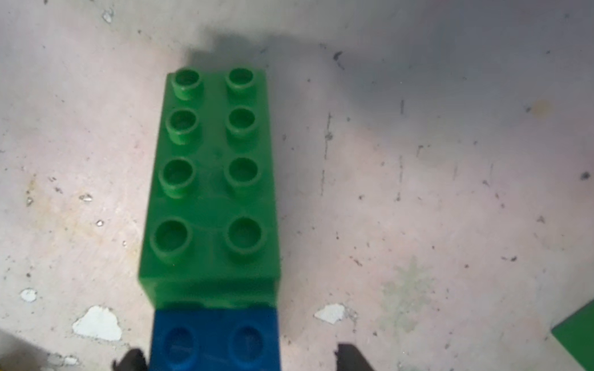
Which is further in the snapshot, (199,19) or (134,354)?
(199,19)

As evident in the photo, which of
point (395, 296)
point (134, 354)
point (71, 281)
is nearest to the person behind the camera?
point (134, 354)

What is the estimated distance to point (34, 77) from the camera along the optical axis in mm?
121

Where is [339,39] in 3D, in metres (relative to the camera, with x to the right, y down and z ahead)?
(0.014, -0.047, 0.132)

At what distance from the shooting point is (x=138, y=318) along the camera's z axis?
6.51 inches

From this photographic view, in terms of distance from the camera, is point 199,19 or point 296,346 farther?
point 296,346

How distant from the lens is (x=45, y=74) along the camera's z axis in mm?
121

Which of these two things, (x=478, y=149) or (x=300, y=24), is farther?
(x=478, y=149)

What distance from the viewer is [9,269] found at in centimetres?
14.8

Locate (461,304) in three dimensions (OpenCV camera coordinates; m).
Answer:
(0.067, 0.045, 0.182)

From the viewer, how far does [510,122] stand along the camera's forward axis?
15.3 centimetres

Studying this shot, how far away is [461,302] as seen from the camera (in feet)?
0.60

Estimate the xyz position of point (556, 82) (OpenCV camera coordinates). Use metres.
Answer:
(0.088, -0.035, 0.150)

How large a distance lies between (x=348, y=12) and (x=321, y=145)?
44 mm

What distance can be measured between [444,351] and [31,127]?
193 millimetres

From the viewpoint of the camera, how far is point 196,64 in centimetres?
12.8

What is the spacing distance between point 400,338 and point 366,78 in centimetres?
10.9

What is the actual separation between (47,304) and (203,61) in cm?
12.0

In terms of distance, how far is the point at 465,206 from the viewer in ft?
0.54

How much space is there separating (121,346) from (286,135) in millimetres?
117

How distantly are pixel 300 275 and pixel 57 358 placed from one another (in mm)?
117

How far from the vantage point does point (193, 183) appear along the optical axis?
8.7 cm

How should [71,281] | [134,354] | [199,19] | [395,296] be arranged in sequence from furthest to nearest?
[395,296]
[71,281]
[199,19]
[134,354]
